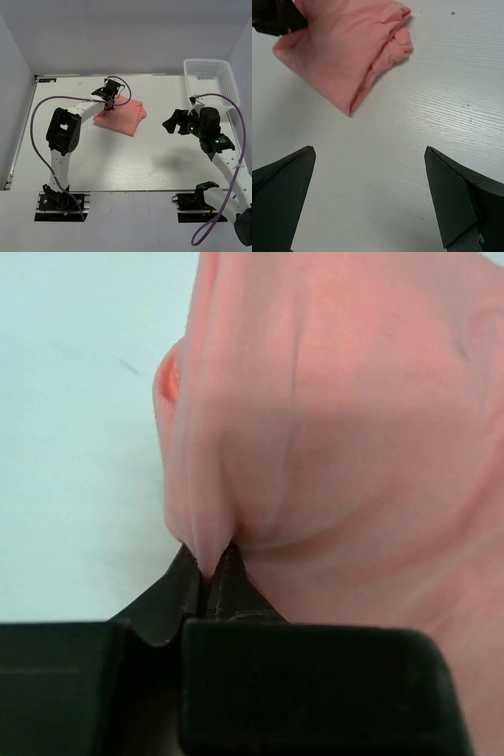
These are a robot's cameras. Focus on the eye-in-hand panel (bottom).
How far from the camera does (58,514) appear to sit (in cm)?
20.3

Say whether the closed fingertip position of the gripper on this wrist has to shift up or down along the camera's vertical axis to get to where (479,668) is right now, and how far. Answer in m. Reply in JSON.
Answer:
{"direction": "down", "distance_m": 0.050}

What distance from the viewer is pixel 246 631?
34 mm

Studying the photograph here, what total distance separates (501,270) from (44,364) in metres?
0.194

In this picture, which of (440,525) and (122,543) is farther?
(122,543)

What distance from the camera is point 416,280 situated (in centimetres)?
15.7

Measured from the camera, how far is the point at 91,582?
20.6 cm

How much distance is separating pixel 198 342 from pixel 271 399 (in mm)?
35

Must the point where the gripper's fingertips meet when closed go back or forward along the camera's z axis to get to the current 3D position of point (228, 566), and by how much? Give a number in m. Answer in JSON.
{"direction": "back", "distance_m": 0.033}

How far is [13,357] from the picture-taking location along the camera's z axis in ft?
0.630

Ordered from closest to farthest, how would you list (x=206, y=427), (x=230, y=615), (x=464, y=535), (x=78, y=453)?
(x=230, y=615), (x=206, y=427), (x=464, y=535), (x=78, y=453)

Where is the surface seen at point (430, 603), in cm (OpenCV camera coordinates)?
(7.2, 4.0, 17.0)

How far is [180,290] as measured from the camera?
0.175 meters

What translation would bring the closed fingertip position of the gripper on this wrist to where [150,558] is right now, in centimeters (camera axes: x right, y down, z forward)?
(-3.6, 0.9, 5.0)

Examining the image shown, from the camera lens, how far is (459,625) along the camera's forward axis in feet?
0.564

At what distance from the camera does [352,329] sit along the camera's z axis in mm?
157

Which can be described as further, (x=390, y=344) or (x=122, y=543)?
(x=122, y=543)

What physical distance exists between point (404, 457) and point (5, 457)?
0.189m

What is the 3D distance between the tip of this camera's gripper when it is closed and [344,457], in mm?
63

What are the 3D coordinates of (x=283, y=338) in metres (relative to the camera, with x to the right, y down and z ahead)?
(0.012, -0.062, 0.155)

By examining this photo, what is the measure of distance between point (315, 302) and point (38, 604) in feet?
0.652

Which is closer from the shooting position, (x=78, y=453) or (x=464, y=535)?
(x=464, y=535)

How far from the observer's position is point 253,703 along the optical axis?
0.031 meters

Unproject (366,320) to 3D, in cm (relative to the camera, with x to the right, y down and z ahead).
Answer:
(4.3, -6.9, 15.8)

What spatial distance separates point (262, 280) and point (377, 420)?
0.068 m

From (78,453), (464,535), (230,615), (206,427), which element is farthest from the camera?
(78,453)

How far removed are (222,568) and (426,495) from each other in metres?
0.092
